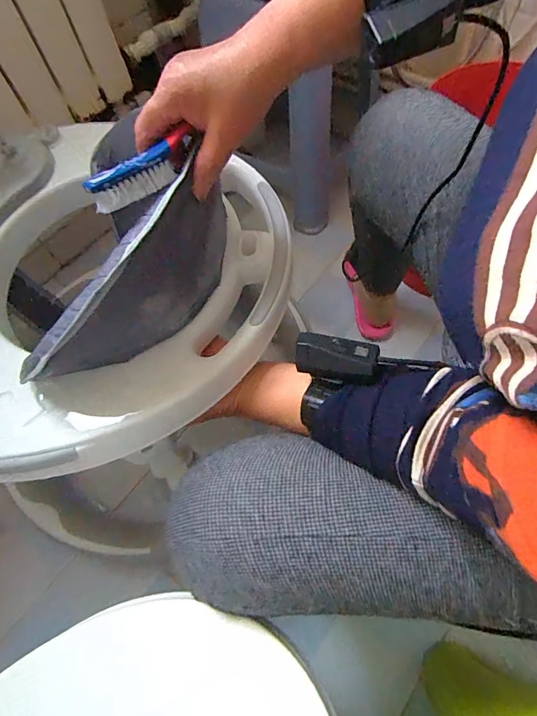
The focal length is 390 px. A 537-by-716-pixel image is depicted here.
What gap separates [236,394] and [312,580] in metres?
0.195

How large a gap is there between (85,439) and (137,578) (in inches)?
20.92

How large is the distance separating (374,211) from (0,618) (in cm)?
98.1

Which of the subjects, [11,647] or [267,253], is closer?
[267,253]

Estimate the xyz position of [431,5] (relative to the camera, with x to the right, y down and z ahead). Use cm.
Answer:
(11.2, -24.4, 27.0)

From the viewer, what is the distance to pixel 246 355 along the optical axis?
39.3 cm

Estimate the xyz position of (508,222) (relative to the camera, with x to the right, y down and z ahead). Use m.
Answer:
(0.116, -0.066, 0.190)

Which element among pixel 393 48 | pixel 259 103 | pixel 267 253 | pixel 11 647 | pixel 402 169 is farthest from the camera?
pixel 11 647

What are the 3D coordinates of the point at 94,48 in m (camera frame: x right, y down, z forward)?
(-0.507, -0.902, 1.140)

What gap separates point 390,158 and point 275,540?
0.482 meters

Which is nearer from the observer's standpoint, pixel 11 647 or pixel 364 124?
pixel 364 124

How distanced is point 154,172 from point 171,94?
2.23 inches

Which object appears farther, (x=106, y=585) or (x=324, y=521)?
(x=106, y=585)

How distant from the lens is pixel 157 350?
39.3cm

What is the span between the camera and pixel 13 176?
1.687ft

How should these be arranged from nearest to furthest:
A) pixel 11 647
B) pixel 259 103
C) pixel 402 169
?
pixel 259 103
pixel 402 169
pixel 11 647

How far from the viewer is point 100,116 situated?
848 millimetres

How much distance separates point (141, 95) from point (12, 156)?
1.675 ft

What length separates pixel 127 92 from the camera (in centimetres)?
85.7

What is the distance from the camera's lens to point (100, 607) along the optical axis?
728 mm

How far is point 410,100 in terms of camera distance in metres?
0.501

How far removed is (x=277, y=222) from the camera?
477 millimetres

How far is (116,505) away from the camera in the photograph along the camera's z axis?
0.785 m
